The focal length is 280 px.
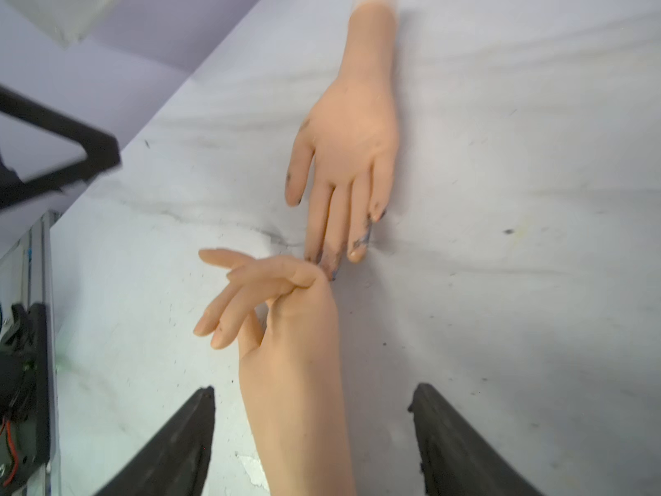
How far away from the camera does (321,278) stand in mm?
161

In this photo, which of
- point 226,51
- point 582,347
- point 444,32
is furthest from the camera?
point 226,51

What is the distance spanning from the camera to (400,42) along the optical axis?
283mm

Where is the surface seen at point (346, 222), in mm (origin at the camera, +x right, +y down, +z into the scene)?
(11, -17, 198)

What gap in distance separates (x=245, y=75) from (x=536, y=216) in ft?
1.266

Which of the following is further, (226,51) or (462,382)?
(226,51)

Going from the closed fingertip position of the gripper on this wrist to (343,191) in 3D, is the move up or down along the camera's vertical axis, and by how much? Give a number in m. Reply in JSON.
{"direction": "up", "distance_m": 0.089}

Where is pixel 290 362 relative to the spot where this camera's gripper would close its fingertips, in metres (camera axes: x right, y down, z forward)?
(-0.015, 0.006, 0.047)

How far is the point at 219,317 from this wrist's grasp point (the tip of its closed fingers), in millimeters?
83

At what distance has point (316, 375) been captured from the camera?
139 mm

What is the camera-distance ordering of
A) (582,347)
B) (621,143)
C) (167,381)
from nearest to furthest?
(582,347) < (621,143) < (167,381)

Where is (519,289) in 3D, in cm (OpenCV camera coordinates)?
(10.6, 2.2, 16.5)

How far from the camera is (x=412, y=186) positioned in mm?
216

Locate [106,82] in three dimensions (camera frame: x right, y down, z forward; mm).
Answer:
(-370, -255, 427)

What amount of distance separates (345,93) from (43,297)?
477mm

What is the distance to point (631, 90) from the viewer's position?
184mm

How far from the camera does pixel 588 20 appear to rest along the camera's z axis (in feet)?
0.701

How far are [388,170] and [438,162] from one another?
48mm

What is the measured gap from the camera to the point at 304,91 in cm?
31.3

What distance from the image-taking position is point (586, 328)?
148 mm

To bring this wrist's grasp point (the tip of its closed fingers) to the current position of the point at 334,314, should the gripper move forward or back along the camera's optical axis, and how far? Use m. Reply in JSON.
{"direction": "forward", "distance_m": 0.063}

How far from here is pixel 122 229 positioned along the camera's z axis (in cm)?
35.3

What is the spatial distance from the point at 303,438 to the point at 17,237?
66.8 cm

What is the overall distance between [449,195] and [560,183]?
6.0 centimetres

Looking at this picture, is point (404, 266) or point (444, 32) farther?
point (444, 32)

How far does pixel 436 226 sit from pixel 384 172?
0.163 feet

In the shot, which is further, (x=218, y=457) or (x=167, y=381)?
(x=167, y=381)
